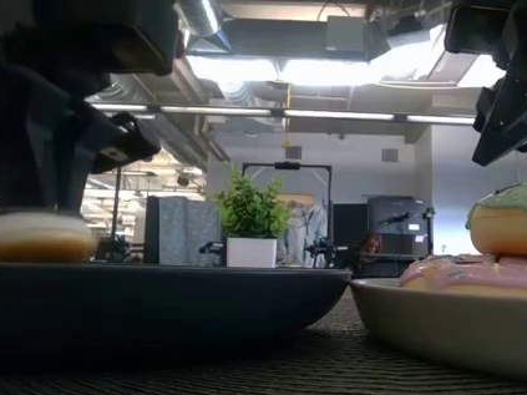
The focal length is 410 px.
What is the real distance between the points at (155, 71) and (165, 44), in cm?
2.1
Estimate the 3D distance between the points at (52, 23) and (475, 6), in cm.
27.4
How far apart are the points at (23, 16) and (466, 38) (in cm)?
29.7
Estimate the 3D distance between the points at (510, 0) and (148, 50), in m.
0.252
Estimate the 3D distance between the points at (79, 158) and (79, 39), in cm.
6.1
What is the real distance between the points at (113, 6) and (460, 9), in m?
0.242
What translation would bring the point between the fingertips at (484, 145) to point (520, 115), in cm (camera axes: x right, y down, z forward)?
1.5, -1.5, -2.0
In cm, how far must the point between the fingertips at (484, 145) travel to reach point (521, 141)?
5.1
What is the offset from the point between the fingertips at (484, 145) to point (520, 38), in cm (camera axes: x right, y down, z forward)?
1.5, -6.5, -2.0
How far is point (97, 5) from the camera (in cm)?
19.2
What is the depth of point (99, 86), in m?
0.243
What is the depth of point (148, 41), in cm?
20.7
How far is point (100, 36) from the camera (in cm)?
20.6
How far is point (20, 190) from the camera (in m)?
0.193
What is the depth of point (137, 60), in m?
0.227
